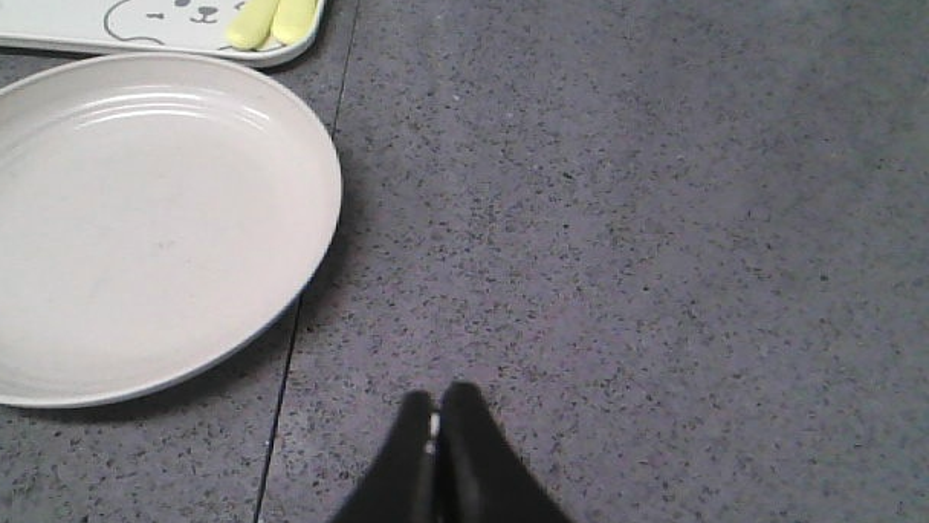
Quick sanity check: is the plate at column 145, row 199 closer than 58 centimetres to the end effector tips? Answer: Yes.
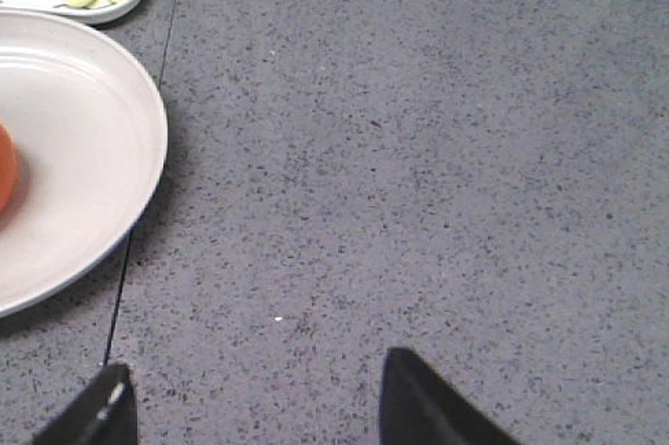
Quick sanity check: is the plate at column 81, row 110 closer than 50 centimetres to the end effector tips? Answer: Yes.
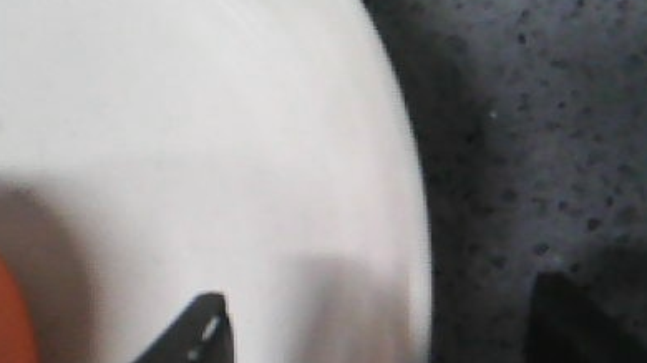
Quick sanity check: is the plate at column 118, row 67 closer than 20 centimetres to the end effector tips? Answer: Yes.
